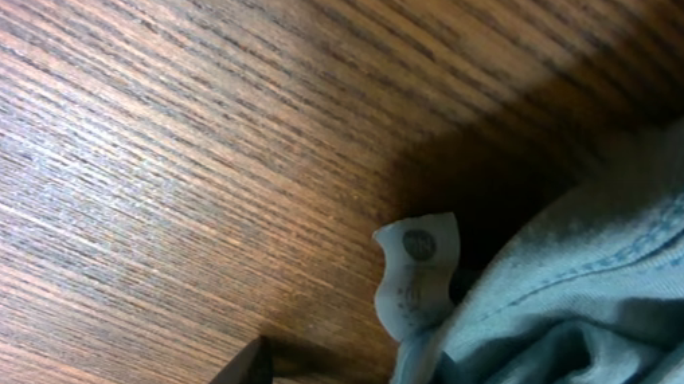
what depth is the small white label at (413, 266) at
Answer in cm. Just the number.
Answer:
8
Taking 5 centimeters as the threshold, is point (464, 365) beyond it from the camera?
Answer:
Yes.
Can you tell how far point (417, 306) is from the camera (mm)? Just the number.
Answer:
83
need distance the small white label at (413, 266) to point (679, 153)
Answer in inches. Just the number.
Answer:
2
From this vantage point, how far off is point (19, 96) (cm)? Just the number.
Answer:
7
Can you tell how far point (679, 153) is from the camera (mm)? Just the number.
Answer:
69
